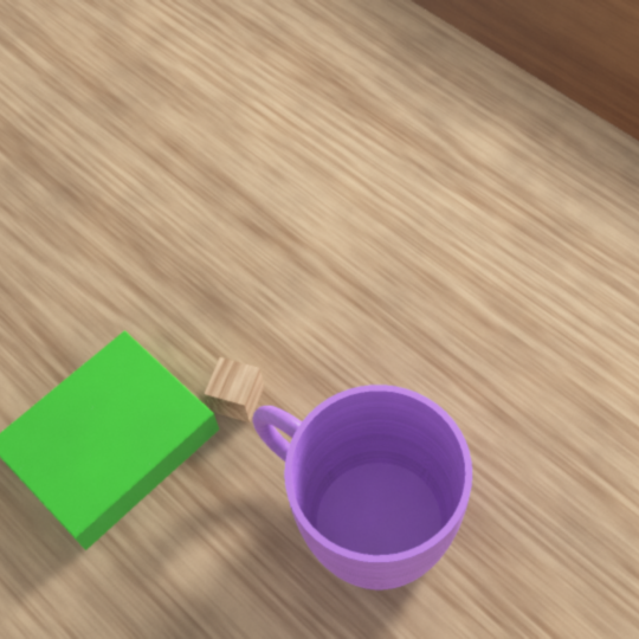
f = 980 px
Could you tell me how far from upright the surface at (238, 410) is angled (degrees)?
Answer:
0°
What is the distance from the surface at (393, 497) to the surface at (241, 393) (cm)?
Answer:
11.0 cm
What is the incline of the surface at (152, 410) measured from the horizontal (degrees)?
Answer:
0°
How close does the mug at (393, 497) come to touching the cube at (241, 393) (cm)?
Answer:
2.4 cm
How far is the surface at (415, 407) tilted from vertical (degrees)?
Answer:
1°
